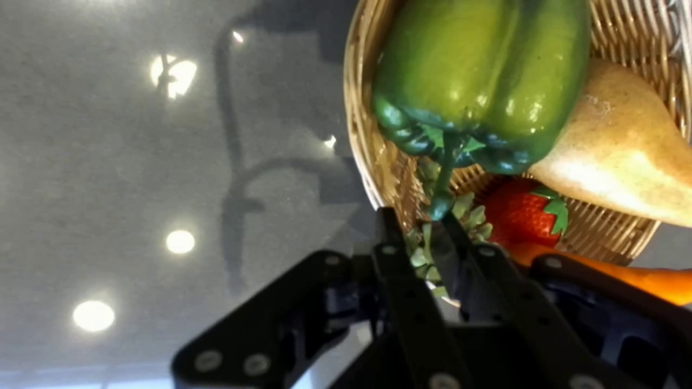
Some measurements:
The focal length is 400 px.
Give me the range from the camera to the green pepper located at (481,81).
about 0.140 metres
In this picture, how far from the camera is the strawberry located at (519,213)?
about 0.225 metres
Range to point (610,148)?
about 0.178 metres
closer one? the filled basket located at (354,108) / point (140,296)
the filled basket located at (354,108)
I need to know which of point (71,297) and point (307,58) is farther from the camera.
point (71,297)
Point (357,38) and point (502,316): which of them is farther from the lens?
point (357,38)
